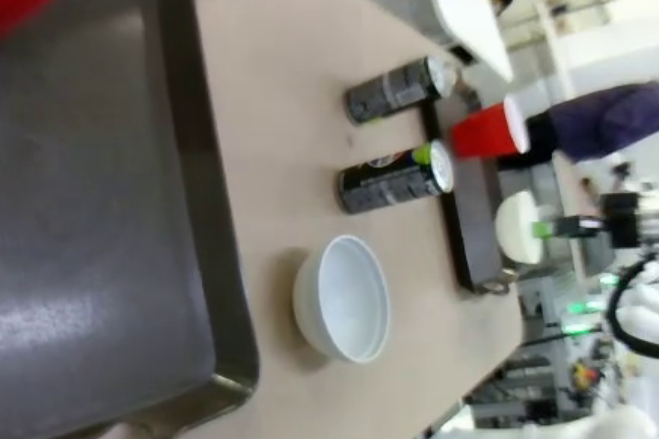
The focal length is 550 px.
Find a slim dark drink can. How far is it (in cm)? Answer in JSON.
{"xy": [418, 172], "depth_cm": 51.4}
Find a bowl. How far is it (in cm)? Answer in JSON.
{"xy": [341, 303], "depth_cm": 51.7}
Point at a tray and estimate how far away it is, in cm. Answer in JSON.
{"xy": [56, 299], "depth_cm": 28.3}
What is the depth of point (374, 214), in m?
0.635
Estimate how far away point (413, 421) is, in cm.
62.9
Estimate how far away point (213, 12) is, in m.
0.440
